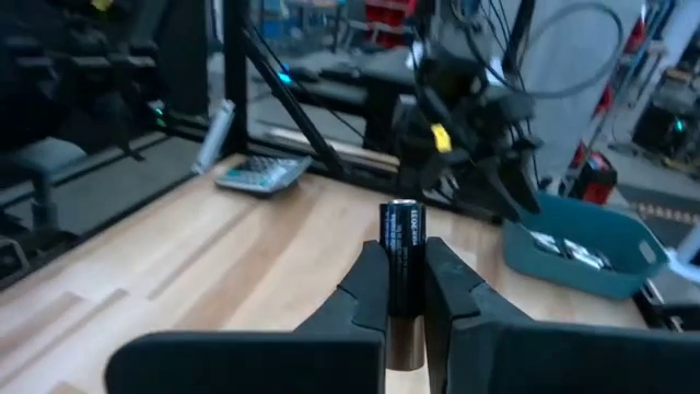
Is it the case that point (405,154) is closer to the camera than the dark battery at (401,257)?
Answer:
no
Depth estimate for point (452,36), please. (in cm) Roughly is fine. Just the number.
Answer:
40
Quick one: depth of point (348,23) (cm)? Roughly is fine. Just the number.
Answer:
429
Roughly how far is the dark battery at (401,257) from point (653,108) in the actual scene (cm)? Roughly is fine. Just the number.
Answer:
521
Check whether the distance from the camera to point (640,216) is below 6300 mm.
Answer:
yes
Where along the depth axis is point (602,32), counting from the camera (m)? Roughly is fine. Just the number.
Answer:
1.79
